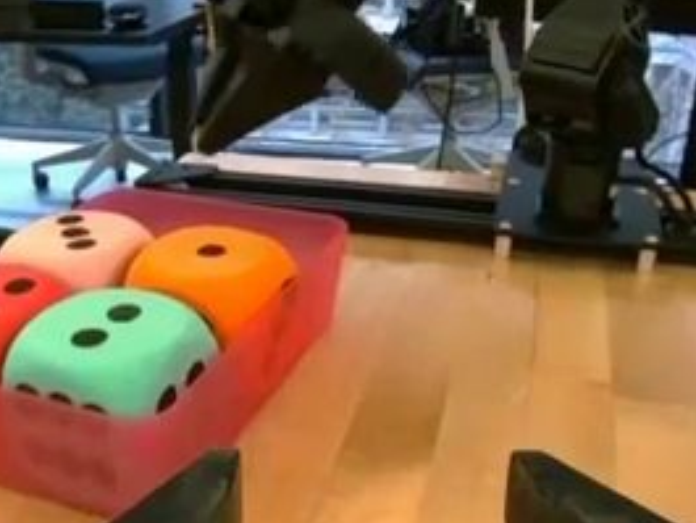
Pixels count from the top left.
### Need the farther of point x=592, y=474 and point x=90, y=35 from the camera. Return JSON.
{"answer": "point x=90, y=35"}

### Need the farther of point x=74, y=432 and point x=98, y=285 from the camera. Return JSON.
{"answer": "point x=98, y=285"}

### Need the farther of point x=145, y=424 and point x=256, y=298 from the camera. Return JSON.
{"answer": "point x=256, y=298"}

### I want to know how far point x=326, y=453 is from the camera. In mm, please. Return JSON.
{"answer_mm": 451}

### Estimate the true distance between point x=74, y=432 and point x=256, y=298. In mm, please. Return JSON.
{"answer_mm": 130}

